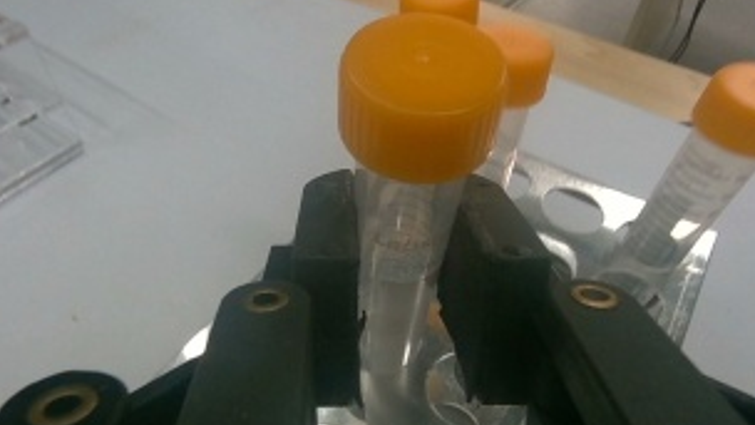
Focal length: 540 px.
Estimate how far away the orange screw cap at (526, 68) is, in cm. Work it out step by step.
Physical size ≈ 1.9 cm
Edges: (512, 26), (538, 101)
Apparent size = √((538 - 512)² + (101 - 26)²) = 79 px
Depth = focal length · physical size / apparent size = 540 · 1.9 / 79 = 13.0 cm
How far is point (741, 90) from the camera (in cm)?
11.6
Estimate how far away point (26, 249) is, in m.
0.242
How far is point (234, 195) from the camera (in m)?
0.267
